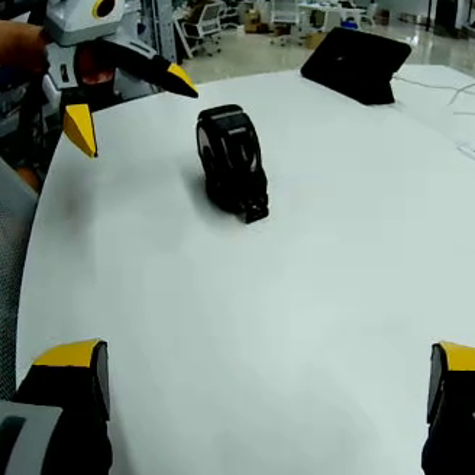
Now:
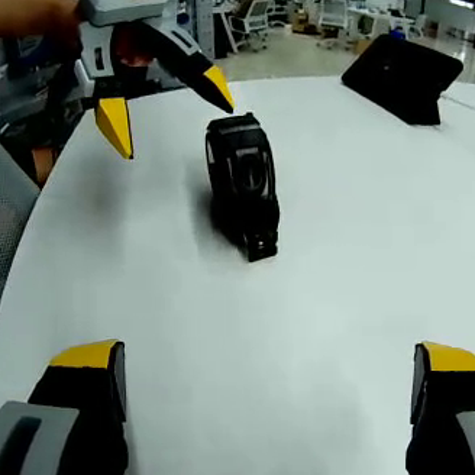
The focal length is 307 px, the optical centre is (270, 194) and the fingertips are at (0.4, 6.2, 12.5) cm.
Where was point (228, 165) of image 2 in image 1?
[222, 144]
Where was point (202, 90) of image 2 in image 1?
[168, 85]
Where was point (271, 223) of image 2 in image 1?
[261, 191]
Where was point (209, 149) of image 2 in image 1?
[201, 135]
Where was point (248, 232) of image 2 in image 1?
[243, 199]
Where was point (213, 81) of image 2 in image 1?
[178, 76]
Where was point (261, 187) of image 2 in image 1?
[250, 160]
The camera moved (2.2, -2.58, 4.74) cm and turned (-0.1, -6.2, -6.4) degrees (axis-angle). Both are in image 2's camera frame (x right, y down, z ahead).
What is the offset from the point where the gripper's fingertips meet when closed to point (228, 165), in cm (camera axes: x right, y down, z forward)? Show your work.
Match in image 1: (222, 144)
Lens distortion: small
Corrected for the turn = (222, 144) rotated by (0.1, 6.2, 6.4) degrees = (261, 141)
Disparity in x = 261 - 228 = 33 px
Pixels from centre = 261 - 270 = -9 px
Depth = (focal length × move right - pixels from centre × move ahead) / disparity = (307 × 2.2 - (-9) × 4.74) / 33 = (675.4 - (-42.66)) / 33 = 718.06 / 33 = 21.8 cm
Right of the camera = (x - centre x) × depth / focal length = (228 - 270) × 21.8 / 307 = -3.0 cm
Down from the camera = (y - centre y) × depth / focal length = (165 - 194) × 21.8 / 307 = -2.1 cm
Offset = (right, down, depth) - fingertips = (-3.0, -2.1, 21.8) - (0.4, 6.2, 12.5) = (-3.4, -8.3, 9.3) cm
Between the fingers? no
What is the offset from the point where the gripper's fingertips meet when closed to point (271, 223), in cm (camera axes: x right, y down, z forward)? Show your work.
Match in image 1: (261, 191)
Lens distortion: small
Corrected for the turn = (261, 191) rotated by (0.1, 6.2, 6.4) degrees = (295, 191)
Disparity in y = 191 - 223 = -32 px
Pixels from centre = 191 - 194 = -3 px
Depth = (focal length × move down - pixels from centre × move ahead) / disparity = (307 × (-2.58) - (-3) × 4.74) / (-32) = (-792.06 - (-14.22)) / (-32) = -777.84 / (-32) = 24.3 cm
Right of the camera = (x - centre x) × depth / focal length = (271 - 270) × 24.3 / 307 = 0.1 cm
Down from the camera = (y - centre y) × depth / focal length = (223 - 194) × 24.3 / 307 = 2.3 cm
Offset = (right, down, depth) - fingertips = (0.1, 2.3, 24.3) - (0.4, 6.2, 12.5) = (-0.3, -3.9, 11.8) cm
Between the fingers? no
